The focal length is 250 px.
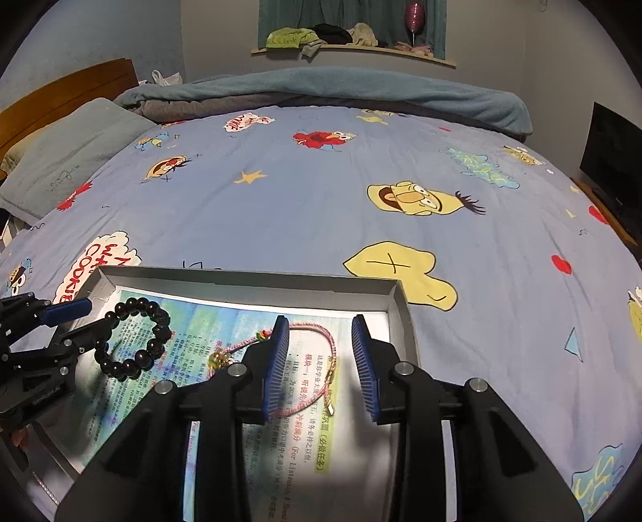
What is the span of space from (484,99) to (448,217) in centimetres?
78.4

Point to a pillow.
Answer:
(68,157)

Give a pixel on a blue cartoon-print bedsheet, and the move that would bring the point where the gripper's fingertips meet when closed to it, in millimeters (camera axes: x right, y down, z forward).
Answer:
(321, 192), offset (3, -127, 182)

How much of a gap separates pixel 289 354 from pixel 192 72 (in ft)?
8.01

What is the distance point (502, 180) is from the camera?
0.35m

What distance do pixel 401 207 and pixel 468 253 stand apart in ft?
0.33

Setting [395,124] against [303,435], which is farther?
[395,124]

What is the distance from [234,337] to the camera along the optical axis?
6.56 inches

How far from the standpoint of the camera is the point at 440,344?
0.509ft

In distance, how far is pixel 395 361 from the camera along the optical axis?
0.278 feet

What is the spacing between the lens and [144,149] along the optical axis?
0.54m

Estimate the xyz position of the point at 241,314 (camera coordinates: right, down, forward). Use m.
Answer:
(-0.058, 0.039, 0.180)

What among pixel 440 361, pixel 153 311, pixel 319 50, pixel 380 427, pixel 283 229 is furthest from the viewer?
pixel 319 50

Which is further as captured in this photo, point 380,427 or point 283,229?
point 283,229

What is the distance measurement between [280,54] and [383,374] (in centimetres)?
216.9

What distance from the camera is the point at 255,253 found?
23.4 cm

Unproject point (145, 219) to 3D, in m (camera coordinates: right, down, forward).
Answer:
(-0.254, -0.063, 0.296)

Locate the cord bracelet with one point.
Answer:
(321, 381)

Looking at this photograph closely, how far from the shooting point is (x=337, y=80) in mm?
707

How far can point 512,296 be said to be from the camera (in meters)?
0.18
